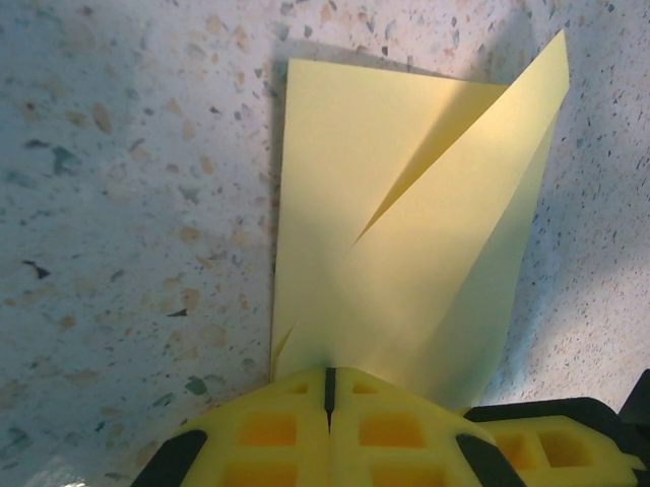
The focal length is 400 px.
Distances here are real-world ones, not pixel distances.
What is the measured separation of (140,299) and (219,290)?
0.013 metres

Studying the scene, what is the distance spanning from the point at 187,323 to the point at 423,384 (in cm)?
7.9

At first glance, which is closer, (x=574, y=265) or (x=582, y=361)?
(x=574, y=265)

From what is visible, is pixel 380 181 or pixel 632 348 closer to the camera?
pixel 380 181

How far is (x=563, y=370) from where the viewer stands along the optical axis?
0.647 feet

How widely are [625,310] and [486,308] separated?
160mm

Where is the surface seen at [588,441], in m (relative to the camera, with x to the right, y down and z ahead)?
(0.064, 0.049, 0.095)

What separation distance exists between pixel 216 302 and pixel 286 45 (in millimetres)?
45

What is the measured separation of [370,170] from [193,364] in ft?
0.165

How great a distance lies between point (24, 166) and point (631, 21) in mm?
168

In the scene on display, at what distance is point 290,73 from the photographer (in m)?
0.065

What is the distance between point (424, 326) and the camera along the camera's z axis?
0.109 metres

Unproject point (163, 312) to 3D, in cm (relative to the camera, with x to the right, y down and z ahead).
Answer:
(-2.7, 1.2, 6.6)

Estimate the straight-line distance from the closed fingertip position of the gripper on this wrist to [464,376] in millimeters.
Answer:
62

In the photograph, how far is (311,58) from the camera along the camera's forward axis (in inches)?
2.63

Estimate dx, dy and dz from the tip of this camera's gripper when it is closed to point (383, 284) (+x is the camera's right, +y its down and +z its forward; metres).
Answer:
(0.013, -0.024, 0.001)

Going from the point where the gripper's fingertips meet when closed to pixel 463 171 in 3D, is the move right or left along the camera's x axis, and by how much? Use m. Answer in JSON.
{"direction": "right", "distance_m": 0.033}

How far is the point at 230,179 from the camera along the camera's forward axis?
6.5cm

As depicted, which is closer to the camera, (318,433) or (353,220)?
(318,433)

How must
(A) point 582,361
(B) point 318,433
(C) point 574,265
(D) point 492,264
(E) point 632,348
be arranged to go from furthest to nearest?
(E) point 632,348, (A) point 582,361, (C) point 574,265, (D) point 492,264, (B) point 318,433

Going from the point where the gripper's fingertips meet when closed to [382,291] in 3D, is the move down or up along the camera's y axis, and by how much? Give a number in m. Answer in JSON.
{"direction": "up", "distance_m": 0.023}

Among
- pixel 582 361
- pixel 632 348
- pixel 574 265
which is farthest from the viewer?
pixel 632 348

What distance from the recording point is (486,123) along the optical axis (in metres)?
0.096

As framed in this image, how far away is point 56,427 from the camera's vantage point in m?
0.061

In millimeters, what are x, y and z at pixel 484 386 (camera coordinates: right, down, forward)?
(59, 53, 146)

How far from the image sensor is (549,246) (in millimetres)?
143

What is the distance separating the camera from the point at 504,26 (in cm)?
9.2
